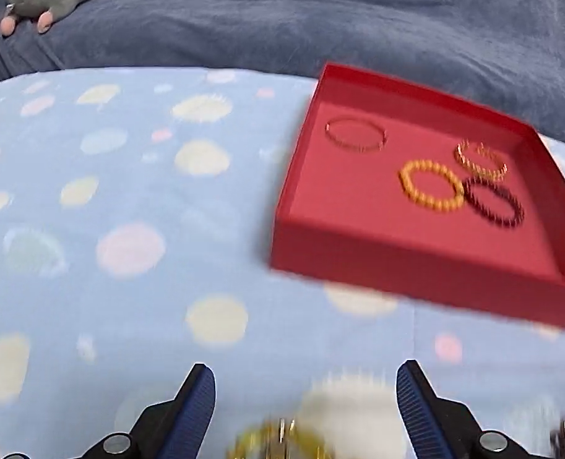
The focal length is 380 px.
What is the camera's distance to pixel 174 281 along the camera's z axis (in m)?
0.224

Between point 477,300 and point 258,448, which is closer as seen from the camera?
point 258,448

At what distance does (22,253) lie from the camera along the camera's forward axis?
22.6 cm

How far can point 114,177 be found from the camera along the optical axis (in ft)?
0.941

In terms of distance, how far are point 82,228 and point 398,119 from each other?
32.4 centimetres

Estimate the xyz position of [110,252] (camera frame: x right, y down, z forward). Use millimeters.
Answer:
(-114, 13, 235)

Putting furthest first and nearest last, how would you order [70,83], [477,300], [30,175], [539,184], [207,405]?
[70,83]
[539,184]
[30,175]
[477,300]
[207,405]

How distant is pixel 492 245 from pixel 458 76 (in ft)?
2.260

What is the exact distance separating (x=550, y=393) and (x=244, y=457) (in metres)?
0.192

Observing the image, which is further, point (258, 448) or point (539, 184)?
point (539, 184)

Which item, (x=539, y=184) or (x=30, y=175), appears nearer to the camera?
(x=30, y=175)

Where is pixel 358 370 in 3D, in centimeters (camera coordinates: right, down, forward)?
(4.1, 7.6, 19.4)

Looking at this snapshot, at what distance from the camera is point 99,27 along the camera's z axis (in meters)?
0.761

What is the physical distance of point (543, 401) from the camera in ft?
0.587

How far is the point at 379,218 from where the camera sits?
0.912 ft

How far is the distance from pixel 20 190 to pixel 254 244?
0.697ft

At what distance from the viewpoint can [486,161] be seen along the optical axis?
0.362 m

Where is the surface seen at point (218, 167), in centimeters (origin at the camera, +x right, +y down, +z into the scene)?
(-5.2, -5.0, 30.4)

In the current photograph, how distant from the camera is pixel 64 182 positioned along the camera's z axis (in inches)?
11.03

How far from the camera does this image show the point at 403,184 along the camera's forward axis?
308 millimetres

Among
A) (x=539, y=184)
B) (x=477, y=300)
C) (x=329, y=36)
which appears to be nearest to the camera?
(x=477, y=300)

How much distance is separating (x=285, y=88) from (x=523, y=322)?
343 millimetres

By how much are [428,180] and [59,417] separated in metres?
0.329
